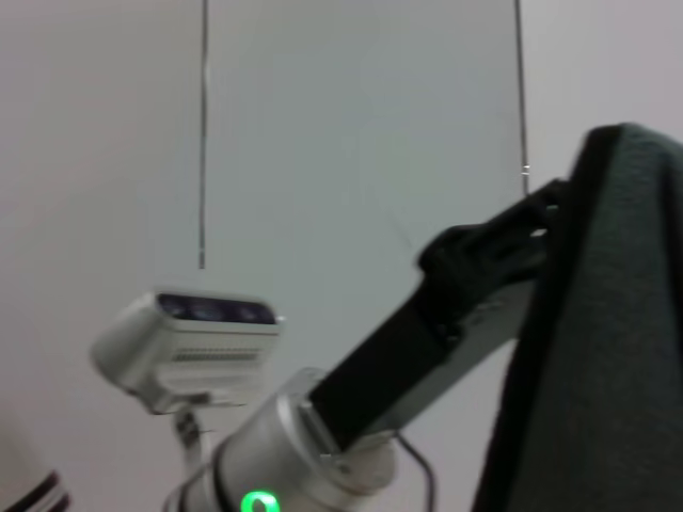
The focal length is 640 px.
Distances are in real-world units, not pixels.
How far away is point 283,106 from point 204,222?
0.17 m

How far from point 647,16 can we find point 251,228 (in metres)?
0.47

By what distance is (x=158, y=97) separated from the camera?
0.71m

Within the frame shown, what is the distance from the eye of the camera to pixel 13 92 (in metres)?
0.67

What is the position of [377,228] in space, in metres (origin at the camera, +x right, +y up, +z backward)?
(0.033, 0.034, -0.752)

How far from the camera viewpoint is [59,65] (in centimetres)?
68.5

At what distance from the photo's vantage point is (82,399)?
638mm

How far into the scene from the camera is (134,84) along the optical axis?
703 millimetres

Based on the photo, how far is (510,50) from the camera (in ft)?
2.76

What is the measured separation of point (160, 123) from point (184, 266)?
15.9cm

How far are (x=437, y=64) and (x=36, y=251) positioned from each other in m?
0.51

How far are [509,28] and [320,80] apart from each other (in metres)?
0.27

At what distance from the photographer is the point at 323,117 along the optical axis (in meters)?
0.76

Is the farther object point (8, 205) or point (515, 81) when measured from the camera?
point (515, 81)

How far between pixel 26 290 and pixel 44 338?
5.1cm

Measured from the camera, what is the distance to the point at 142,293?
0.67 metres

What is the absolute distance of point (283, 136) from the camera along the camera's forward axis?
739mm

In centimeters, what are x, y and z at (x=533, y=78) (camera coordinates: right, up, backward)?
(23.1, 22.5, -81.7)

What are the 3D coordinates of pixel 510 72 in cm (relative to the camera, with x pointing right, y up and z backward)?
(20.8, 23.9, -83.6)

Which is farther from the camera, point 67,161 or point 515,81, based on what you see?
point 515,81
